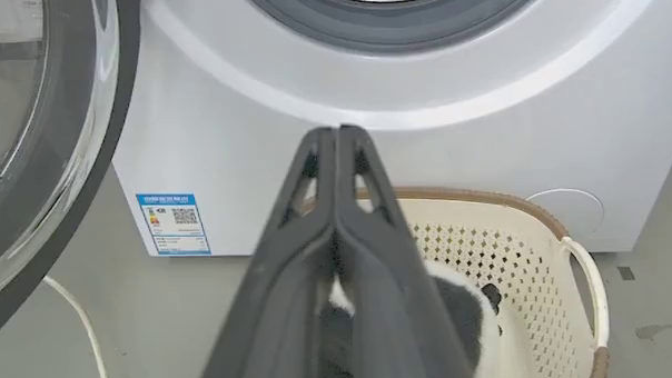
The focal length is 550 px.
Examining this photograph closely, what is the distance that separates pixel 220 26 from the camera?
1.613 ft

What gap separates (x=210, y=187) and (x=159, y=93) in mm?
130

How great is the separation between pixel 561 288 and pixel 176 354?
1.388 ft

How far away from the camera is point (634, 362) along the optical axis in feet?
2.01

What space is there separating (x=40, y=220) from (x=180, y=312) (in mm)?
396

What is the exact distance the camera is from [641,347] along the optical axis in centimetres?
62.3

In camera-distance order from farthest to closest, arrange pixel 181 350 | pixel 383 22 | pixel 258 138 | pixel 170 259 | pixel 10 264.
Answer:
pixel 170 259
pixel 181 350
pixel 258 138
pixel 383 22
pixel 10 264

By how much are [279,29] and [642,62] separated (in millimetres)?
336

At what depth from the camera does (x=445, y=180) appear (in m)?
0.59

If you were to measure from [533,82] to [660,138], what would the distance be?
154 millimetres

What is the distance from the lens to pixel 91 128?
1.065ft

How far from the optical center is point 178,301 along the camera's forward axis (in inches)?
27.41

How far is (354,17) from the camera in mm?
500

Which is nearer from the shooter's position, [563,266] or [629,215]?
[563,266]

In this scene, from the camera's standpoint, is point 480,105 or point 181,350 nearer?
point 480,105

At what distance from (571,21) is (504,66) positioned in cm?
7.2

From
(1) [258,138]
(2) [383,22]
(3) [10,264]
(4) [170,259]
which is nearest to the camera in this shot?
(3) [10,264]

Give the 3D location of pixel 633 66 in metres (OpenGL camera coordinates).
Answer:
(0.274, 0.112, -0.481)

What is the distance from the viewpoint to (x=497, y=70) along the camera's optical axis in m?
0.51

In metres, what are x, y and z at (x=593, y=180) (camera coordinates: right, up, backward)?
(0.279, 0.008, -0.587)

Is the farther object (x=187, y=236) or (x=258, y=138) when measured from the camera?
(x=187, y=236)

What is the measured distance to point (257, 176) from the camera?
0.60 meters

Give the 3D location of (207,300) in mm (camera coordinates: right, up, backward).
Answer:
(-157, -135, -693)
